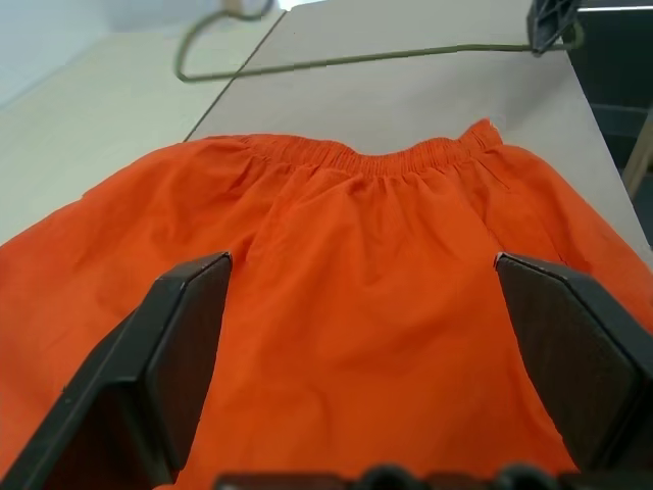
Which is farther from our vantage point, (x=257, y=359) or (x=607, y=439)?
(x=257, y=359)

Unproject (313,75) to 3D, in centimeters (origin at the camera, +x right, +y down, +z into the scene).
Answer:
(-1.4, -19.8, 46.6)

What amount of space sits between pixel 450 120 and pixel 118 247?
0.29 m

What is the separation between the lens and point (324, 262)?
9.11 inches

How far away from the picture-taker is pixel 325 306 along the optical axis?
0.22 meters

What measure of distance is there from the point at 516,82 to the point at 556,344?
359mm

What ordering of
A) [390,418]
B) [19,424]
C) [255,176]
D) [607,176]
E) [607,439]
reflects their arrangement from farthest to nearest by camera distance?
[255,176]
[607,176]
[19,424]
[390,418]
[607,439]

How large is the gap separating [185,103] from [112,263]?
266 millimetres

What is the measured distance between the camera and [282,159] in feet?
1.07

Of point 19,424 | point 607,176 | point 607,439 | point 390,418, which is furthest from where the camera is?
point 607,176

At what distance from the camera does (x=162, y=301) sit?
7.2cm

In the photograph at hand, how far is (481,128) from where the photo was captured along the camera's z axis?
28.7 cm

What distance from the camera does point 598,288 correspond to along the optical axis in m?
0.07

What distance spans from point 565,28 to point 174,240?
33.5 cm

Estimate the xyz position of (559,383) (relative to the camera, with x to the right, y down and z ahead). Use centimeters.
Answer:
(4.5, 2.7, 7.7)

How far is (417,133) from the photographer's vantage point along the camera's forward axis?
0.34 metres

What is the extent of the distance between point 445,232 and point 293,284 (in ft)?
0.30

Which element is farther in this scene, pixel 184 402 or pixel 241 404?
pixel 241 404

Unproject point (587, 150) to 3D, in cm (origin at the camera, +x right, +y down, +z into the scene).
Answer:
(18.9, -6.9, 28.7)

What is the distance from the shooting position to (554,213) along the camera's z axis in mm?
218

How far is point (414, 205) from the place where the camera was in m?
0.25

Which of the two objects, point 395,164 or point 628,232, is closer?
point 628,232

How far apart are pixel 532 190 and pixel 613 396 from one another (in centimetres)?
19.5
